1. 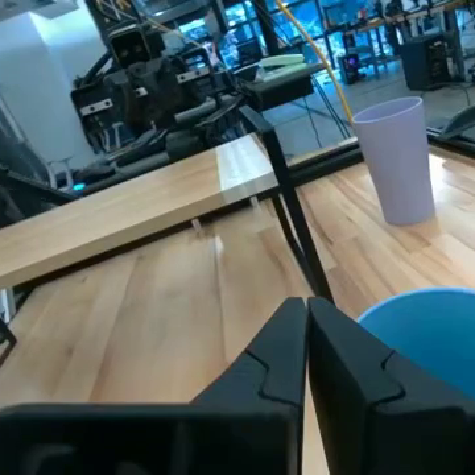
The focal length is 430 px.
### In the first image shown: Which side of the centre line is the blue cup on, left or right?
Right

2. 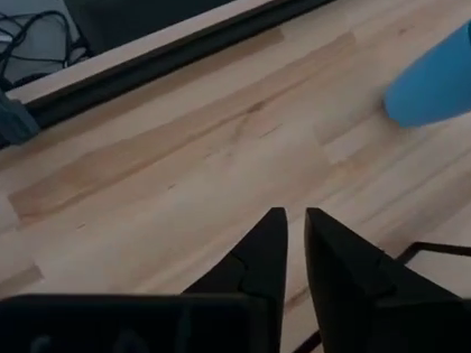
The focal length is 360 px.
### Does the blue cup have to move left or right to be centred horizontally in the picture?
Left

